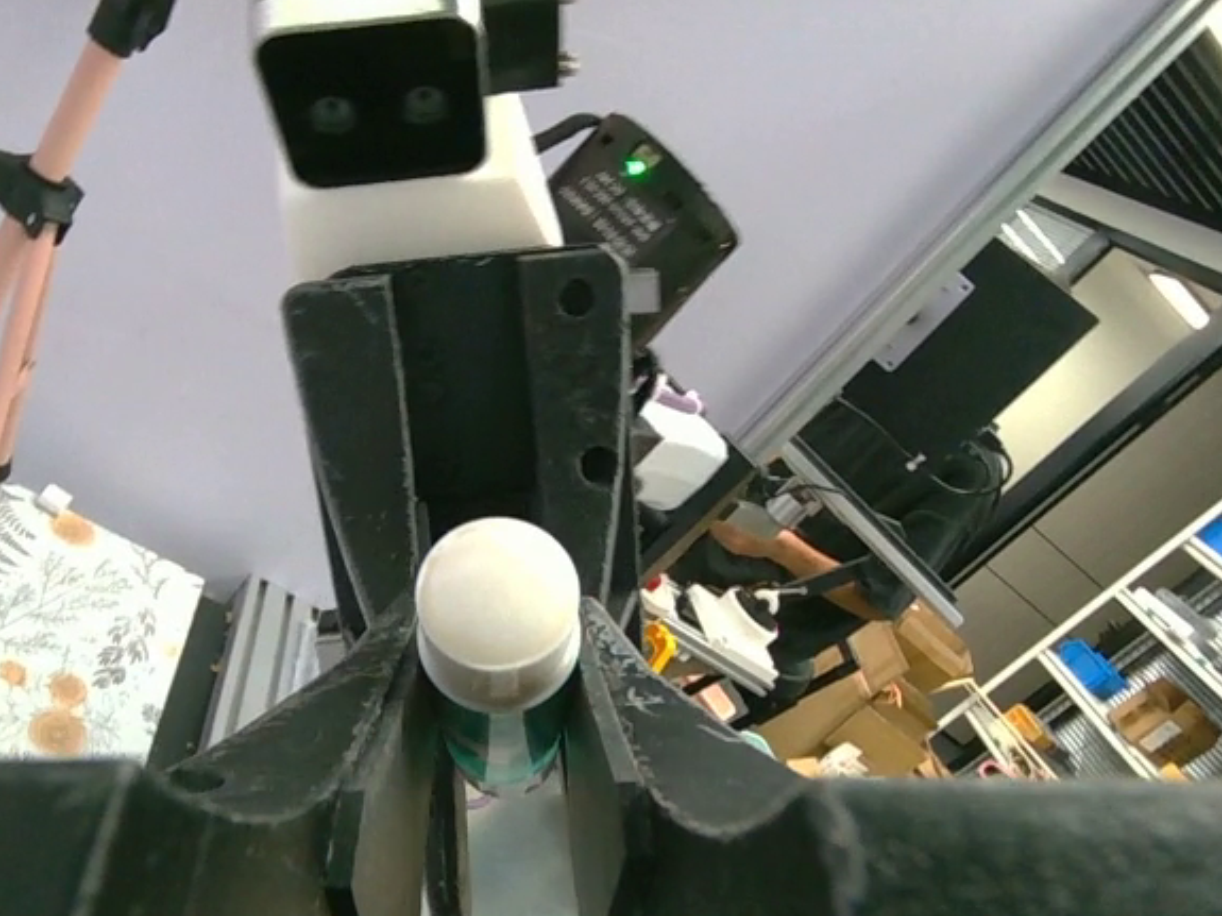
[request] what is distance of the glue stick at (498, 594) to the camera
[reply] 104 millimetres
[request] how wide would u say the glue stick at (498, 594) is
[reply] 18 millimetres
